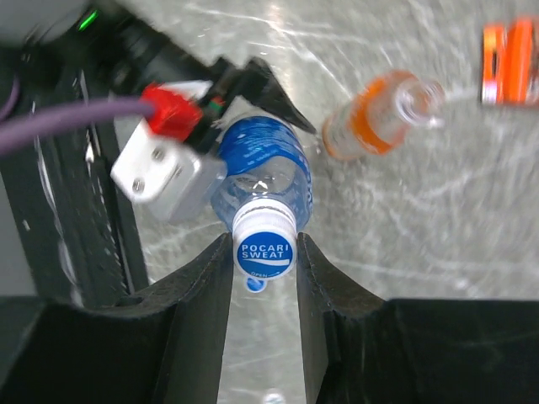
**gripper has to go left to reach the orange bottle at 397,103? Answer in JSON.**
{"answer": false}

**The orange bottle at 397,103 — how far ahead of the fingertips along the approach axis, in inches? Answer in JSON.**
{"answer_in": 4.7}

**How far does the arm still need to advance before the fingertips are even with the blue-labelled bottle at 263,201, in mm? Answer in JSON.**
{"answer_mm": 17}

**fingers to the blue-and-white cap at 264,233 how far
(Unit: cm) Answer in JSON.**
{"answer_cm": 1.3}

